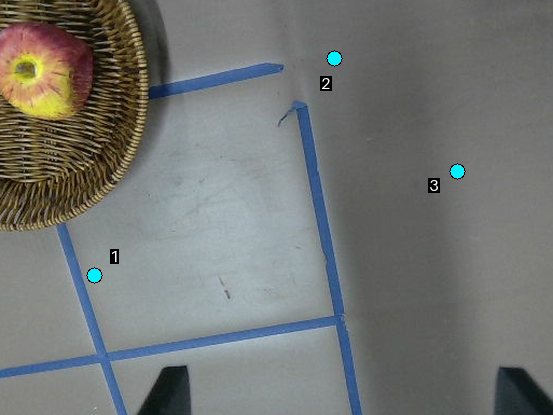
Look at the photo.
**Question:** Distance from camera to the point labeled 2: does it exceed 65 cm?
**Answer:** no

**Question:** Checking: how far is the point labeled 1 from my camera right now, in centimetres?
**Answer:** approx. 46.5 cm

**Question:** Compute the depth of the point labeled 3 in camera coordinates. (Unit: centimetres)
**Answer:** approx. 42.5 cm

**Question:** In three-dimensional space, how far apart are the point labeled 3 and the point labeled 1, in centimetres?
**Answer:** approx. 33.9 cm

